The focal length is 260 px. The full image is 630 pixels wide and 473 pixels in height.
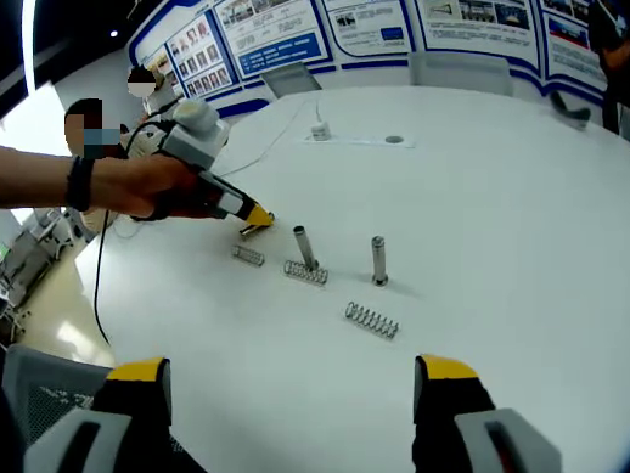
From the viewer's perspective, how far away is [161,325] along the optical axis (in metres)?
0.273

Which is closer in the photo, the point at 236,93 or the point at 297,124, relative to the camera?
the point at 297,124

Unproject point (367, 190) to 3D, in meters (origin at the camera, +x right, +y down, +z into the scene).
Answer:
(0.081, -0.070, 0.379)

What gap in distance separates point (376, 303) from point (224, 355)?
161mm

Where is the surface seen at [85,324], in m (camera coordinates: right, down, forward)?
(-1.928, 0.749, 1.427)

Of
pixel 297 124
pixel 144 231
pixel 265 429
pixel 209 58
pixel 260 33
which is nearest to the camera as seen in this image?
pixel 265 429

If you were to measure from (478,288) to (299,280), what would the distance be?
0.194 m

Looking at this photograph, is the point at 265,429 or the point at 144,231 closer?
the point at 265,429

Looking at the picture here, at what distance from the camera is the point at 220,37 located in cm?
210.7

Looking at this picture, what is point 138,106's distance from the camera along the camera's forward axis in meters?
3.247

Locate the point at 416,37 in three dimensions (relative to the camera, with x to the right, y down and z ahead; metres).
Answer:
(0.821, -1.527, 1.416)

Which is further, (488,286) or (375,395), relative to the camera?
(488,286)

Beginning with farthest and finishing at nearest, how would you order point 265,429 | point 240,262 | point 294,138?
1. point 294,138
2. point 240,262
3. point 265,429

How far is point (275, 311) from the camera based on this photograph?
0.257 meters

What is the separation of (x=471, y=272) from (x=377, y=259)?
108 millimetres

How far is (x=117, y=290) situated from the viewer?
349 millimetres

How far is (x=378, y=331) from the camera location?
213 millimetres

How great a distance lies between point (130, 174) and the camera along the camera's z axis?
0.672 feet

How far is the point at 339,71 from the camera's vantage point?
1.966 meters

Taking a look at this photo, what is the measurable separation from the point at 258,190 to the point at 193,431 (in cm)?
39.6

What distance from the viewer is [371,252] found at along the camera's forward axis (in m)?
0.288

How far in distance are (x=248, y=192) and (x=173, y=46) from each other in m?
3.656

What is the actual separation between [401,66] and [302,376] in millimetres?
2237
